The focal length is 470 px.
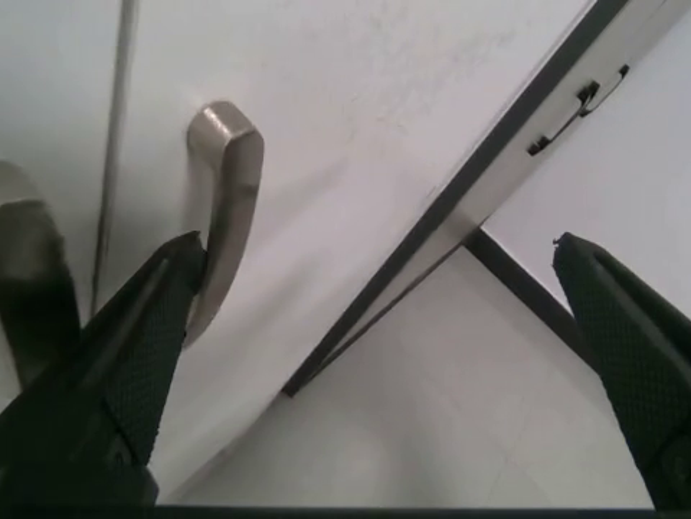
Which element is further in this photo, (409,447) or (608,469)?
(608,469)

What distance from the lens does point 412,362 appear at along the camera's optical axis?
3.521 feet

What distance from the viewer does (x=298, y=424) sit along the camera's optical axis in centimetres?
85.2

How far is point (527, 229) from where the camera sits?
137.9 cm

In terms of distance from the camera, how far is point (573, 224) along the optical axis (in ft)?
4.244

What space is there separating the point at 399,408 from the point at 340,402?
0.476 ft

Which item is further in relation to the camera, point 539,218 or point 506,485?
point 539,218

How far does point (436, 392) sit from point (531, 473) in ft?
1.003

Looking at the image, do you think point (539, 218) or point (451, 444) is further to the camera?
point (539, 218)

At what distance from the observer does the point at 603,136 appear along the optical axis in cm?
117.1

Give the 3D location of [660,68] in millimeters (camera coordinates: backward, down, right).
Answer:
(-1056, -436, 718)

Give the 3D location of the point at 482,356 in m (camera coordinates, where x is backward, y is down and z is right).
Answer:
(-1.216, 0.256, 0.359)

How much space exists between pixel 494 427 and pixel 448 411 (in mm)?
142

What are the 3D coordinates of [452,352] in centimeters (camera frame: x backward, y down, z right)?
(-115.8, 23.2, 26.6)

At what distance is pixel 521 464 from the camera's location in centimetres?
108.8

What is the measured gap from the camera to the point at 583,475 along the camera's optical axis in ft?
3.871

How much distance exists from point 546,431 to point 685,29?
98.9 centimetres

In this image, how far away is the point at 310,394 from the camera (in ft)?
2.945

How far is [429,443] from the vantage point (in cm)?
97.9

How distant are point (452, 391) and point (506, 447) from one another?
18.5cm

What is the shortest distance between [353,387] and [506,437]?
43.1cm
